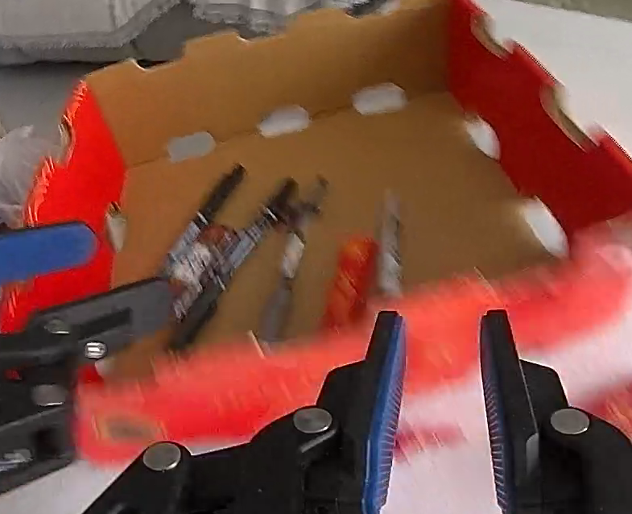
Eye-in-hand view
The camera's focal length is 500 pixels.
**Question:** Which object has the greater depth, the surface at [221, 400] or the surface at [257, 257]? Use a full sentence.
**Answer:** Of the pair the surface at [221, 400] and the surface at [257, 257], the one farther out is the surface at [257, 257].

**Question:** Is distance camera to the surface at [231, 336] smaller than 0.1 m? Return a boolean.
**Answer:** false

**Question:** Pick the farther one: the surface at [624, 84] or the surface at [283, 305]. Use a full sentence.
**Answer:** Comparing the surface at [283, 305] and the surface at [624, 84], the more distant object is the surface at [624, 84].

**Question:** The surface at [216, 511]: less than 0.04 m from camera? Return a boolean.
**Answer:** false

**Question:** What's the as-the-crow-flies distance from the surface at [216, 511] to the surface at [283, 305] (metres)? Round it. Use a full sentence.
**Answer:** The actual distance between the surface at [216, 511] and the surface at [283, 305] is close to 0.19 m.

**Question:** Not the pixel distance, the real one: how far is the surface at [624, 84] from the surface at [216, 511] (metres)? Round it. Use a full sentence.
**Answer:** The distance of the surface at [624, 84] from the surface at [216, 511] is about 0.42 m.

